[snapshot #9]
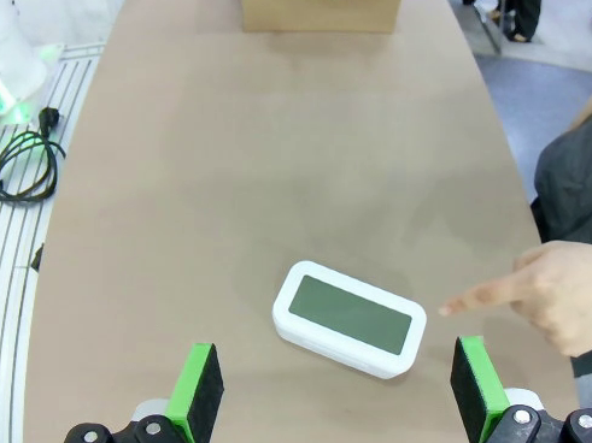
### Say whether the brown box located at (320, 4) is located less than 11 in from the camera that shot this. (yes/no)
no

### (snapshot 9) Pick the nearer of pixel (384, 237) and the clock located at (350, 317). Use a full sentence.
Between pixel (384, 237) and the clock located at (350, 317), the lens is nearest to the clock located at (350, 317).

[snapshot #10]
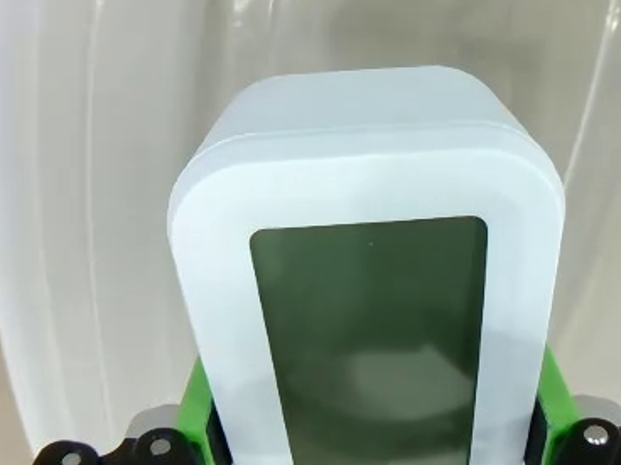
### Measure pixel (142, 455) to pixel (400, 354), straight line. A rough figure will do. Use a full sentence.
A straight line from pixel (142, 455) to pixel (400, 354) would be 2 in long.

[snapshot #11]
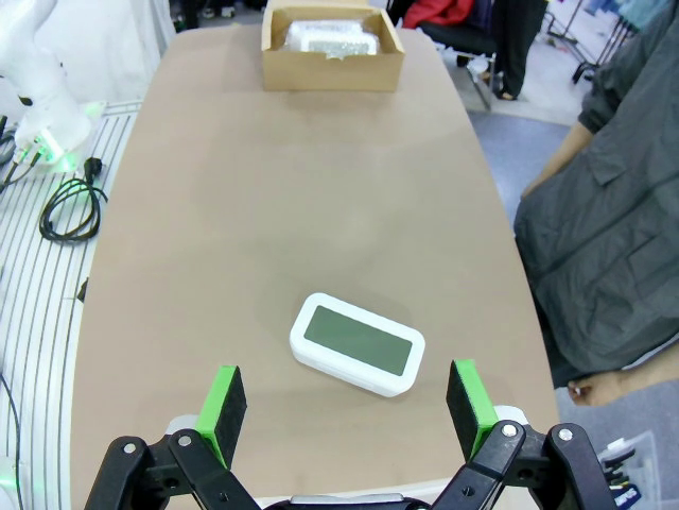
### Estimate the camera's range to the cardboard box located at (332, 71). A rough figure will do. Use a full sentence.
The z-distance from the camera to the cardboard box located at (332, 71) is 24 in.

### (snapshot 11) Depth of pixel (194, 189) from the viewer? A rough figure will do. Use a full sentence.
Seen from the camera, pixel (194, 189) lies at a depth of 20 in.

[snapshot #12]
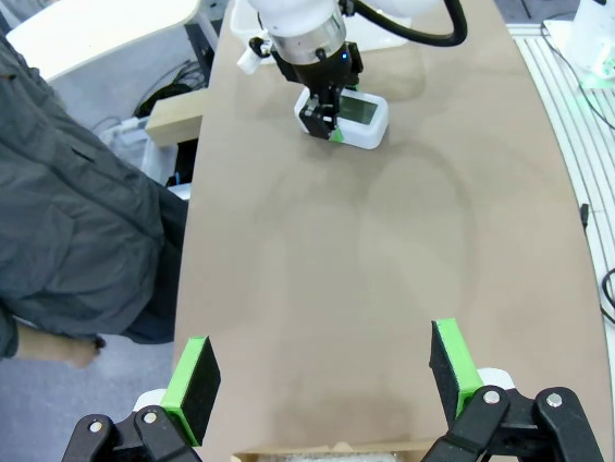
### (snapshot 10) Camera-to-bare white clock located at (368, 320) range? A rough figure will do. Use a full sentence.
From where the picture was taken, the bare white clock located at (368, 320) is about 4 in away.

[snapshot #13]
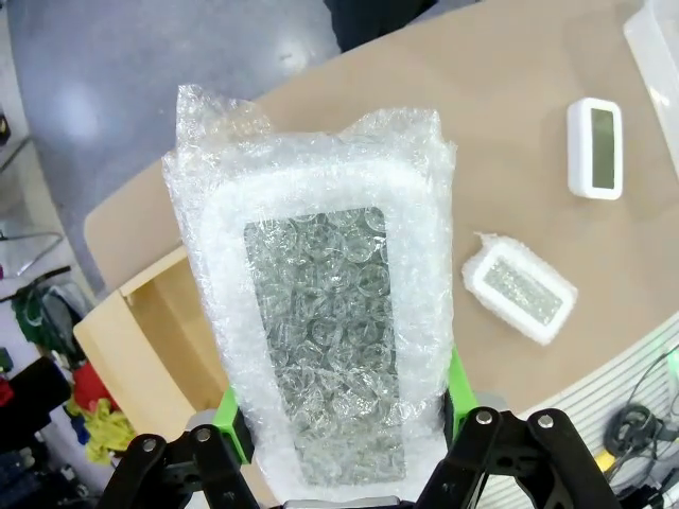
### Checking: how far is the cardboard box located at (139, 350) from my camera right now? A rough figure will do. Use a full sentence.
The cardboard box located at (139, 350) lies at roughly 18 in from the camera.

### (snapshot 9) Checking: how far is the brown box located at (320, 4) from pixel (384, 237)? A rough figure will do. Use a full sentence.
In the real scene, the brown box located at (320, 4) and pixel (384, 237) are separated by 15 in, point to point.

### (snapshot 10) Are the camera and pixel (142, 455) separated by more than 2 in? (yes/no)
yes

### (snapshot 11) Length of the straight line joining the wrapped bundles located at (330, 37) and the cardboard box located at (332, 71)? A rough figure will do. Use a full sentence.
The 3D distance between the wrapped bundles located at (330, 37) and the cardboard box located at (332, 71) comes to 3 in.

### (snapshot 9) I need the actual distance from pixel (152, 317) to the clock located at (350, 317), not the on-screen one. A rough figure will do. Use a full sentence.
The estimated distance from the clock located at (350, 317) to pixel (152, 317) is 8 in.

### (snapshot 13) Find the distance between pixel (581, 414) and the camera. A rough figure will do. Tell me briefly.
From the lens, pixel (581, 414) is about 27 in away.

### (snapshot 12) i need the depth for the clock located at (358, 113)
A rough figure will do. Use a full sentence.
The scene depth at the clock located at (358, 113) is 22 in.

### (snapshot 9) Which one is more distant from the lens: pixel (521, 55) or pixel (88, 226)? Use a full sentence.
Out of pixel (521, 55) and pixel (88, 226), the one further from the camera is pixel (521, 55).

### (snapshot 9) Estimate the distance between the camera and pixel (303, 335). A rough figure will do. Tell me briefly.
Along the camera's viewing axis, pixel (303, 335) is 15 in out.

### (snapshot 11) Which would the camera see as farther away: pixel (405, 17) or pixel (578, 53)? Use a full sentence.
Between pixel (405, 17) and pixel (578, 53), the greater distance from the camera belongs to pixel (578, 53).

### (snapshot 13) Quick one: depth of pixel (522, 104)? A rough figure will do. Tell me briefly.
The camera is separated from pixel (522, 104) by 18 in.

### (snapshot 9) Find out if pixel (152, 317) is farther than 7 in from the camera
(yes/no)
yes

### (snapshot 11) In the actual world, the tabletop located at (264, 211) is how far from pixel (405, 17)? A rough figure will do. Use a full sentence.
The vector from the tabletop located at (264, 211) to pixel (405, 17) has a length of 77 in.

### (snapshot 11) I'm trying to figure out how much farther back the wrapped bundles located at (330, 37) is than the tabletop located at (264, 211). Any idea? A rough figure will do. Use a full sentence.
Depth-wise, the wrapped bundles located at (330, 37) exceeds the tabletop located at (264, 211) by 5 in.

